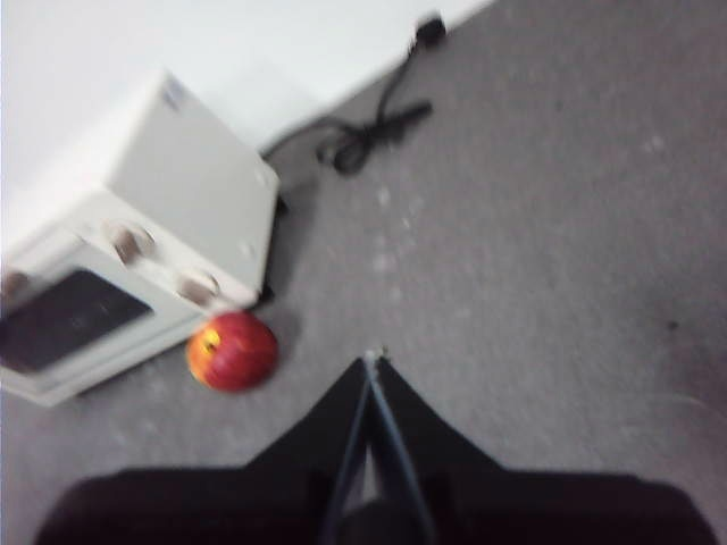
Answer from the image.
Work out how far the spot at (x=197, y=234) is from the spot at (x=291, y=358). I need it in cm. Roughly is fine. 14 centimetres
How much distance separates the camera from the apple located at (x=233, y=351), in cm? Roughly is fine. 44 centimetres
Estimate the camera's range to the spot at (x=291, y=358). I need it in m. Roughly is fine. 0.47 metres
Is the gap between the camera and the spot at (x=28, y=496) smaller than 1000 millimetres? yes
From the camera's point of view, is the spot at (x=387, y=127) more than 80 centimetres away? no
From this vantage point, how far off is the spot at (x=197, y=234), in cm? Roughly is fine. 47 centimetres
